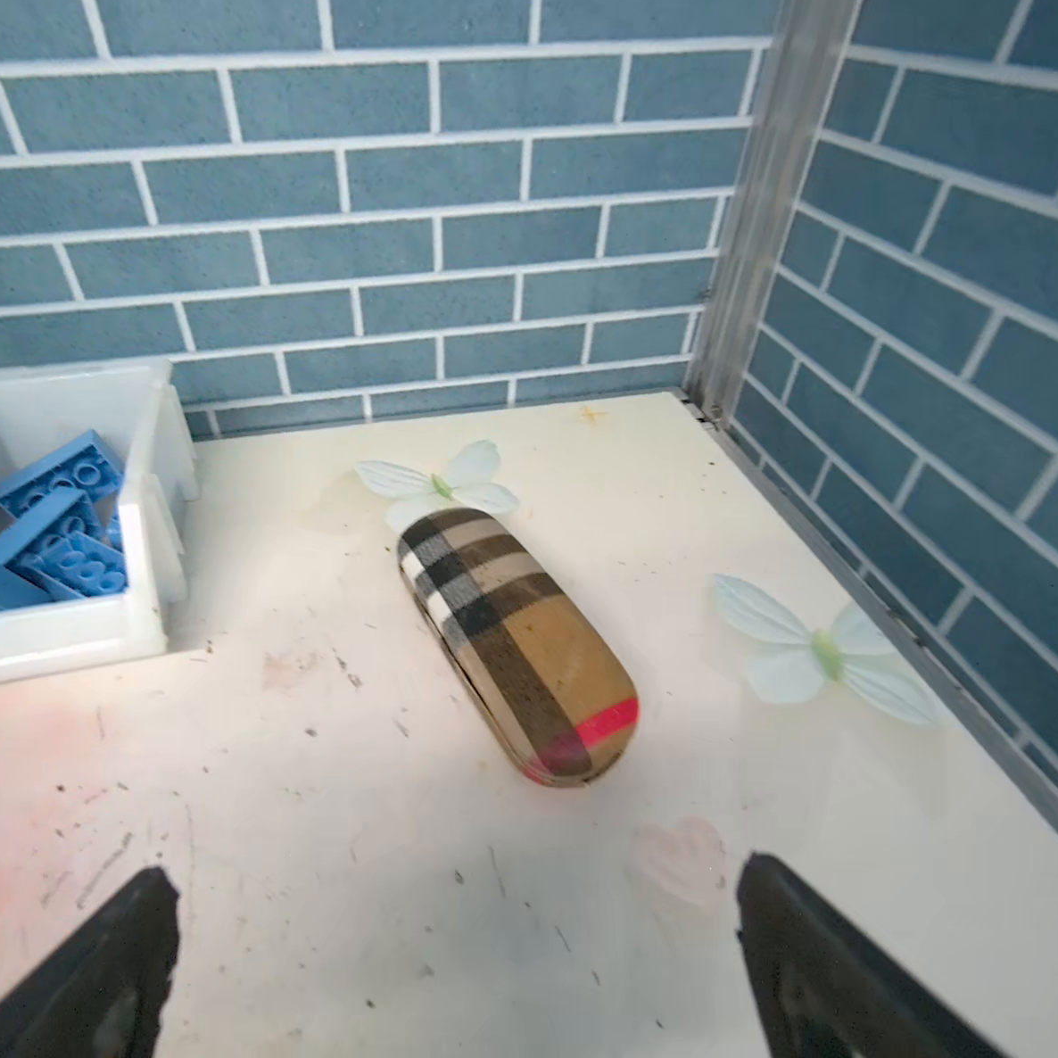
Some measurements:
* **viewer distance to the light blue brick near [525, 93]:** 386 millimeters
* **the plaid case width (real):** 62 millimeters
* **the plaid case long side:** 157 millimeters
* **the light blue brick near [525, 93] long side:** 114 millimeters
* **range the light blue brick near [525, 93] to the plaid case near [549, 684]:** 350 millimeters
